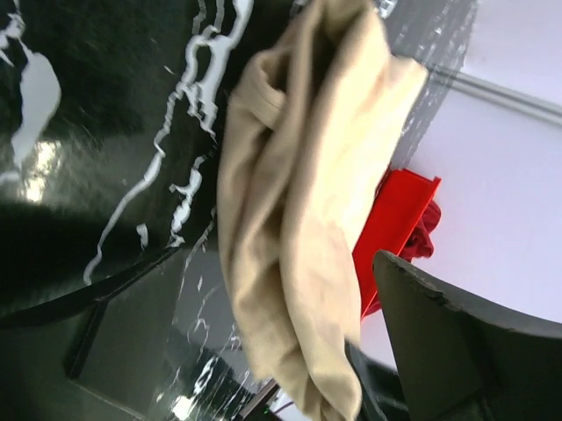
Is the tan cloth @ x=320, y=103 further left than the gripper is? no
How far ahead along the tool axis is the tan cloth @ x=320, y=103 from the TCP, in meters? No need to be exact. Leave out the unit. 0.04
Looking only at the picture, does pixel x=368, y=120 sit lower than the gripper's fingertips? no
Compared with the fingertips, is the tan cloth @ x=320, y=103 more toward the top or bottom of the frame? top
